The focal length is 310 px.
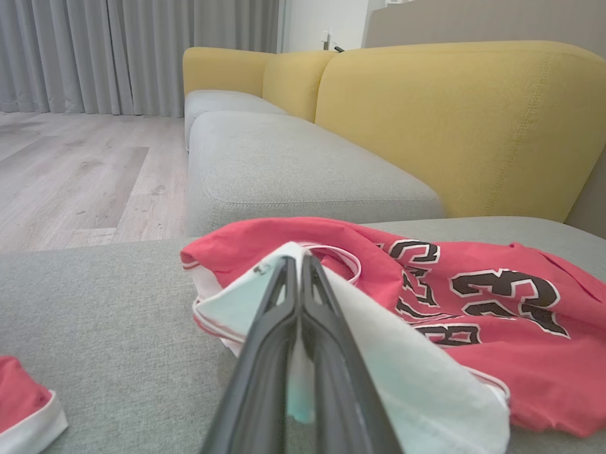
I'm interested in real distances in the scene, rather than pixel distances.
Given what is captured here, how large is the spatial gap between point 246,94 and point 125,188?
1294mm

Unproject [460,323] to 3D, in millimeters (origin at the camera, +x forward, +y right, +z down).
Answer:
(221, 114, 70)

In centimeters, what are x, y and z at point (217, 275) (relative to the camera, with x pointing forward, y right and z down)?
(21.0, -5.9, 3.3)

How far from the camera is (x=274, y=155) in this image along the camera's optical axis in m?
0.74

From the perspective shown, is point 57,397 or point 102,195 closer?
point 57,397

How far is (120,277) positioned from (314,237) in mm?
175

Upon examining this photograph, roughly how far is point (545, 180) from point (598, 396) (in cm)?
62.3

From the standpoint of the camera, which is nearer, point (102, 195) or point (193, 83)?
point (102, 195)

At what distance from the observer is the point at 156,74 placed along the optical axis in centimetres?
297.0

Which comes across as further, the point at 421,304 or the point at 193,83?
the point at 193,83

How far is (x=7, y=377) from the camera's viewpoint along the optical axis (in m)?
0.14

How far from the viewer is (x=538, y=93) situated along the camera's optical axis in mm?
595

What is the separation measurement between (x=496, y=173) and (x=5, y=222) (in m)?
1.48

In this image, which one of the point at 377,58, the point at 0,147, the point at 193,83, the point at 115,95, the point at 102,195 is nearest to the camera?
the point at 377,58

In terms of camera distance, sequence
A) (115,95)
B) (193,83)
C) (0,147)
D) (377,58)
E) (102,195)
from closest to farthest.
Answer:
(377,58) < (102,195) < (0,147) < (193,83) < (115,95)

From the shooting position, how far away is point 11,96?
2642 mm

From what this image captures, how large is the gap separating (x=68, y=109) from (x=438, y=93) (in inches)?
131.98

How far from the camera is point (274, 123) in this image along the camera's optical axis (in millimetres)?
1205

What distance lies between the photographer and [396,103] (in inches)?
37.59

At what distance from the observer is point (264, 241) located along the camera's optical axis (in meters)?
0.22

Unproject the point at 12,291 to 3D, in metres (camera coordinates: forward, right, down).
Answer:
(0.232, -0.232, 0.051)

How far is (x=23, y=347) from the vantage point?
18.6cm

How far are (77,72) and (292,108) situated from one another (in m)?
2.32
